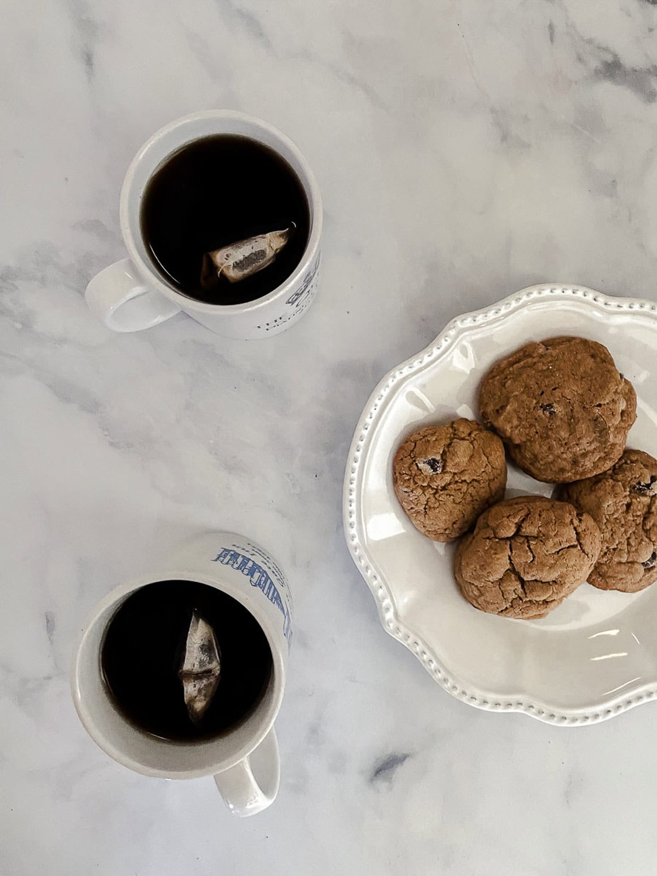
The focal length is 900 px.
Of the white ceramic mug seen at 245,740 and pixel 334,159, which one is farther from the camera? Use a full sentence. For pixel 334,159 versus the white ceramic mug seen at 245,740, the deeper object is pixel 334,159.
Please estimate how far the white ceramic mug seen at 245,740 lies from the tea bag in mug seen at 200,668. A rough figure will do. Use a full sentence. The vector from the white ceramic mug seen at 245,740 to the tea bag in mug seen at 200,668 has a length of 40 mm.
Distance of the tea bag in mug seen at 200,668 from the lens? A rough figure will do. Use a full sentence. The tea bag in mug seen at 200,668 sits 371 mm from the camera.
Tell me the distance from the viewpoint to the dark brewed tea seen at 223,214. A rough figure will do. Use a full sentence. In camera coordinates, the dark brewed tea seen at 223,214 has a depth of 389 mm.
